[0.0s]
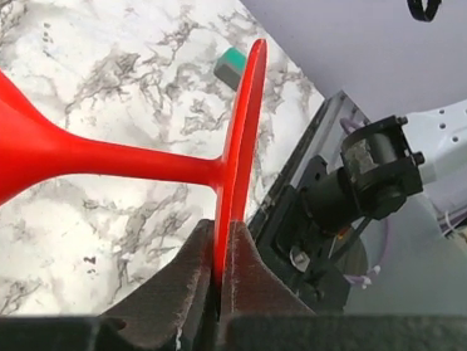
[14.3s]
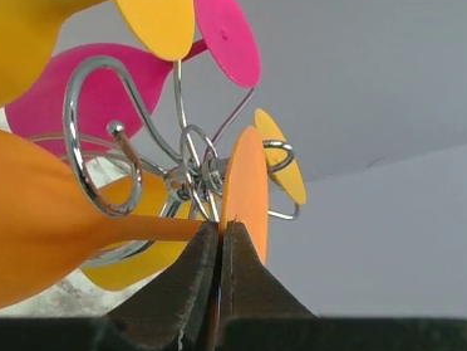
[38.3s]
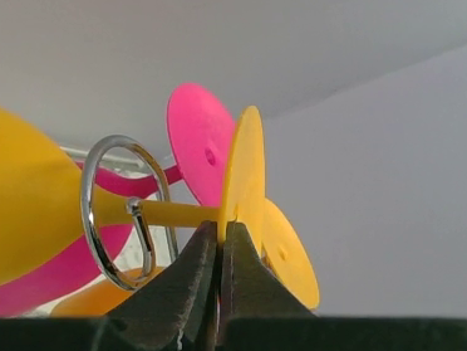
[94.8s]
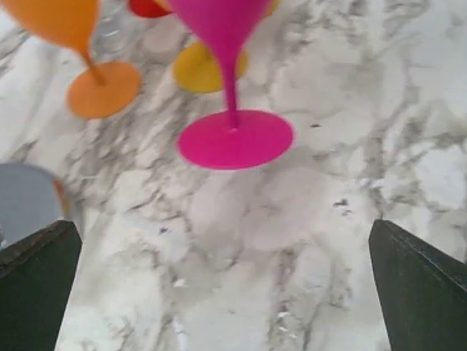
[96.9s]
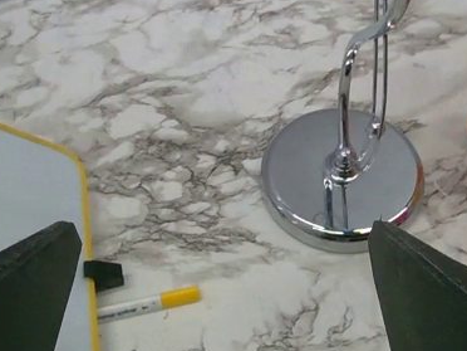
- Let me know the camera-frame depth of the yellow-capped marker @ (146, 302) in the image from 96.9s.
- 0.394m, roughly.
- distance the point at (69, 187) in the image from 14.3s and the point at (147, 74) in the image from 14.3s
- Somewhere around 0.198m.
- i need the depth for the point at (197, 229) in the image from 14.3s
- It's about 0.137m away.
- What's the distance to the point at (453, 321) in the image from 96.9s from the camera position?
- Maybe 0.090m.
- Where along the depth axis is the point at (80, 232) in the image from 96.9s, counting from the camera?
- 0.409m from the camera.
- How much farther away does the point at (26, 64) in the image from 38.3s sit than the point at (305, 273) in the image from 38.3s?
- The point at (26, 64) in the image from 38.3s is farther by 0.182m.
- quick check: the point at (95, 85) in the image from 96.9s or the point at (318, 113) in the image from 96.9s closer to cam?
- The point at (318, 113) in the image from 96.9s is nearer.
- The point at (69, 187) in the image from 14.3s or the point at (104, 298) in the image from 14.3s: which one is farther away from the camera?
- It's the point at (104, 298) in the image from 14.3s.
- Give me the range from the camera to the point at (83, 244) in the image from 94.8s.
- Estimated at 0.389m.
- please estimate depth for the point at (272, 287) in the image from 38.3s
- 0.093m or so.
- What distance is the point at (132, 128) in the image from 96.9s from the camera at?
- About 0.507m.
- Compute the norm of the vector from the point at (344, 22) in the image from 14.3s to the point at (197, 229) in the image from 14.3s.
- Roughly 0.499m in a straight line.
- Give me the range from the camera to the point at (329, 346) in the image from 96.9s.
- Somewhere near 0.373m.
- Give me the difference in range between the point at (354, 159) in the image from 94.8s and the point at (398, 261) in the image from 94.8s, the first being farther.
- I'd say 0.269m.
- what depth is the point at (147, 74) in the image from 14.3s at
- The point at (147, 74) in the image from 14.3s sits about 0.333m away.
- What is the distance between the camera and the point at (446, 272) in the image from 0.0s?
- The depth is 0.762m.
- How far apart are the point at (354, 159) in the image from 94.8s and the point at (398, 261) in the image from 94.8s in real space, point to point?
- Somewhere around 0.277m.
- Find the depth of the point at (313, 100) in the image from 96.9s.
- About 0.512m.
